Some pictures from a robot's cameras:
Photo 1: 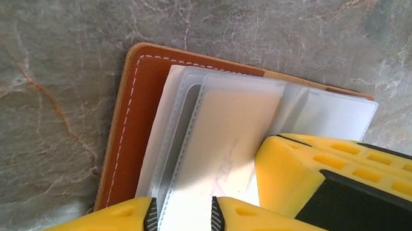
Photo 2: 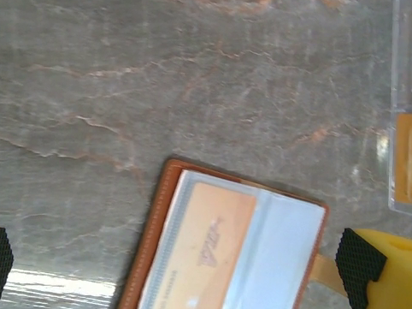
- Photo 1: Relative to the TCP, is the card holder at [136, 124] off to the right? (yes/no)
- No
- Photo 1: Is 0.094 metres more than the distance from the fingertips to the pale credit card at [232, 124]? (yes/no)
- Yes
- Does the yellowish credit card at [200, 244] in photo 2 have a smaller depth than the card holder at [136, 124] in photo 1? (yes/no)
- No
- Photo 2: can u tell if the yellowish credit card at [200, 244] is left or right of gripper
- Right
